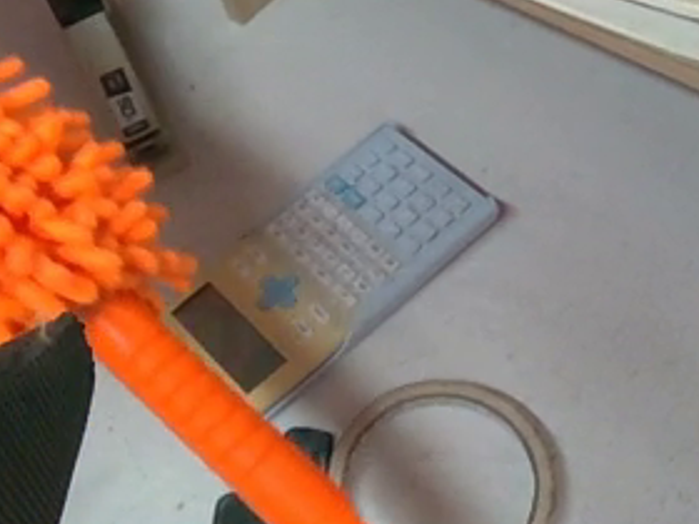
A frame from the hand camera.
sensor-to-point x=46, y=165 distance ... 33 centimetres
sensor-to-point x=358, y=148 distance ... 49 centimetres
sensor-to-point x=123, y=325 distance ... 33 centimetres
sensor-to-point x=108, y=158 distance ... 35 centimetres
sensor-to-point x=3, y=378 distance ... 12 centimetres
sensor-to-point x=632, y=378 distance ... 42 centimetres
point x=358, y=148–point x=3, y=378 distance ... 38 centimetres
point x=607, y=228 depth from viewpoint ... 46 centimetres
